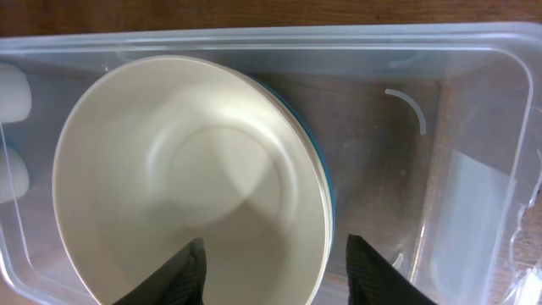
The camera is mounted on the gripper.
Prompt: How far ahead of the fingertips is the container near x=437, y=186, measured along the gripper's pointing direction? Use cm.
Response: The axial distance from the jaws to the container near x=437, y=186 is 9.2 cm.

Prompt: For alignment with the container near x=437, y=186, would you move the gripper left or right?
Response: The container near x=437, y=186 is positioned to the gripper's right.

